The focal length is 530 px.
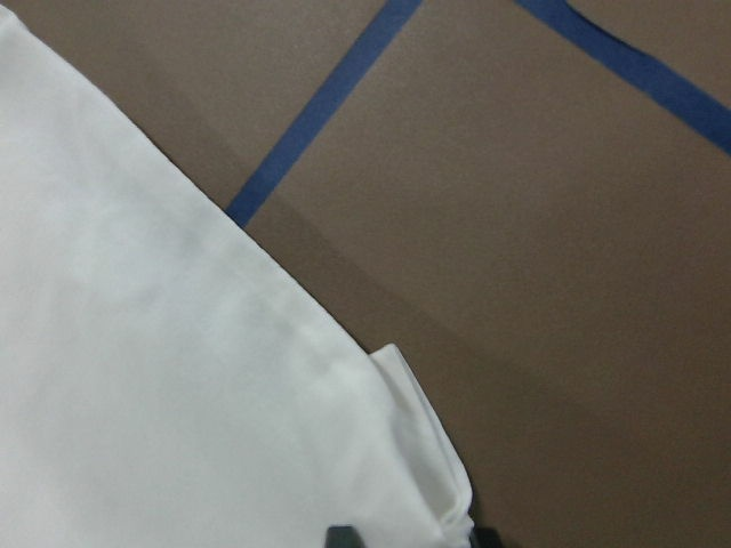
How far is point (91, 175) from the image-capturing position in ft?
0.661

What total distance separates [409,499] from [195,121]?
0.496ft

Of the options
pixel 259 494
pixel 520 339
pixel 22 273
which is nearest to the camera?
pixel 520 339

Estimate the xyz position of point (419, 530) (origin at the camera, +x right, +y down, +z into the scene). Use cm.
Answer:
(1.6, 7.9, 16.1)

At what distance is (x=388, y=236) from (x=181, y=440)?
4.17 inches

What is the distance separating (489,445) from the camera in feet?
0.536

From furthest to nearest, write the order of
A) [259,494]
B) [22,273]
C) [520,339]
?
[22,273] → [259,494] → [520,339]

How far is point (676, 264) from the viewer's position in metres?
0.150

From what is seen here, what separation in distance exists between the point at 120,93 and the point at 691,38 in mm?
197

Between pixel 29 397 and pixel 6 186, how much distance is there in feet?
0.282

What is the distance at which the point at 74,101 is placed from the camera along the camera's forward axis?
203mm

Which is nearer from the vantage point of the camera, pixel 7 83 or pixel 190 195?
pixel 190 195

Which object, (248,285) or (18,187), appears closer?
(248,285)

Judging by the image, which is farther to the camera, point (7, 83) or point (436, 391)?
point (7, 83)

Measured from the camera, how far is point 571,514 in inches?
6.16

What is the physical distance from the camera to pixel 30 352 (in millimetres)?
208

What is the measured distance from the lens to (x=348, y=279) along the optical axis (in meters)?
0.177

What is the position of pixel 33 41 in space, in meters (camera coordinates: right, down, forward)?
(-0.133, -0.092, 0.209)

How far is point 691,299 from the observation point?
149 mm

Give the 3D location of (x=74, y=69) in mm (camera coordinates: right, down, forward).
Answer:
(-114, -79, 205)

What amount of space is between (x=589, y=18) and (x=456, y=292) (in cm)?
9.2

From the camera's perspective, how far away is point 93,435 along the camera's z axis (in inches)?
7.90

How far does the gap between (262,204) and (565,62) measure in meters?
0.109
